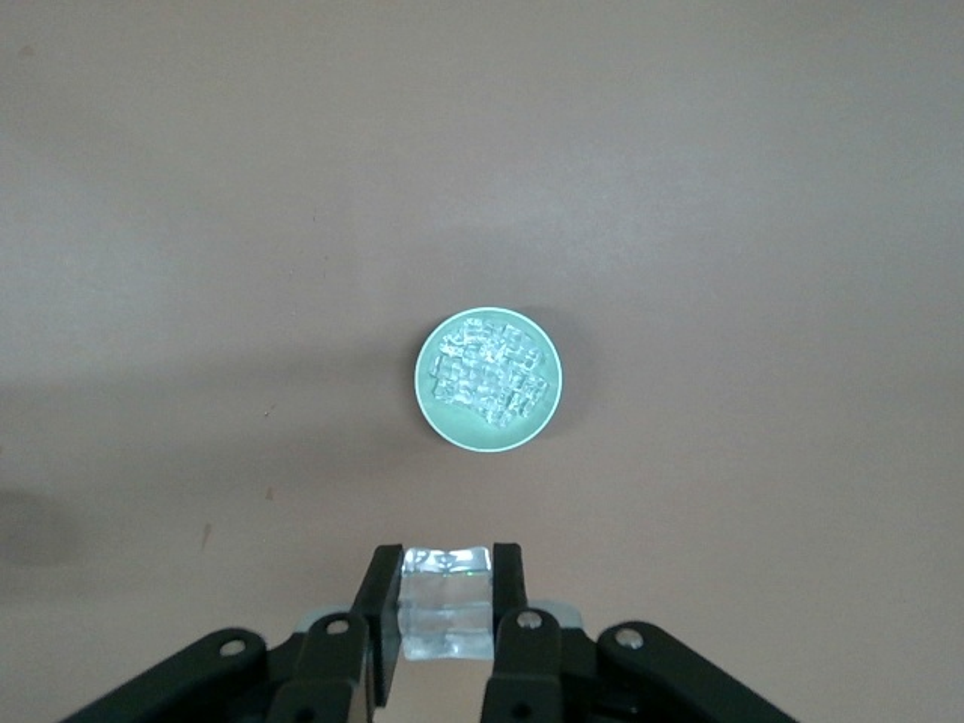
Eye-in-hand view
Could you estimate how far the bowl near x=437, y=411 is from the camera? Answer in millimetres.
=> 556
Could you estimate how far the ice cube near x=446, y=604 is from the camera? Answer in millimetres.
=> 137
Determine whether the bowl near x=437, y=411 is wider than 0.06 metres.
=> yes
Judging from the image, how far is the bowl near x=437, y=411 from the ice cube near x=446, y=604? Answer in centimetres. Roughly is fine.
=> 42
